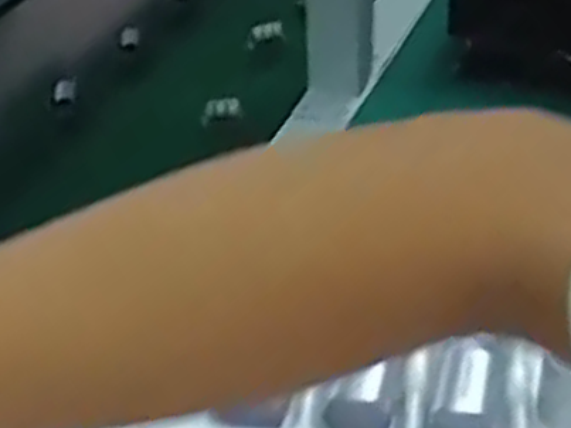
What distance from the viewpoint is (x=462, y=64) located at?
0.74m

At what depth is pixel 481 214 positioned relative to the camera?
0.31 m

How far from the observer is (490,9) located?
2.318 feet

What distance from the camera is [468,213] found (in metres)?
0.31

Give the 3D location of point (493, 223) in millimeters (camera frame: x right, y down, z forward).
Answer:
(61, 3, 308)

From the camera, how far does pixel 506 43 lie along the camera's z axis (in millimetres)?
709

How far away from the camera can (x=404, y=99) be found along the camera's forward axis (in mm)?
771

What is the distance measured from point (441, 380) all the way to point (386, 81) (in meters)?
0.39

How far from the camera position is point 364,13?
0.70 metres

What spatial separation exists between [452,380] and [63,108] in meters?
0.40

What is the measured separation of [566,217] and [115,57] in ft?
1.76

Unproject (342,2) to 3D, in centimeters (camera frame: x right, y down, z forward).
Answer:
(3.8, -14.1, 69.8)

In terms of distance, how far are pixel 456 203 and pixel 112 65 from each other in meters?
0.51

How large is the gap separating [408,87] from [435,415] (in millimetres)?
381

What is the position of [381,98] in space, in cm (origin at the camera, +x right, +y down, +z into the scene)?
(7.2, -8.6, 78.6)

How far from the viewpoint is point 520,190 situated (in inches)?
12.18

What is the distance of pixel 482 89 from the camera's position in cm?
73.5
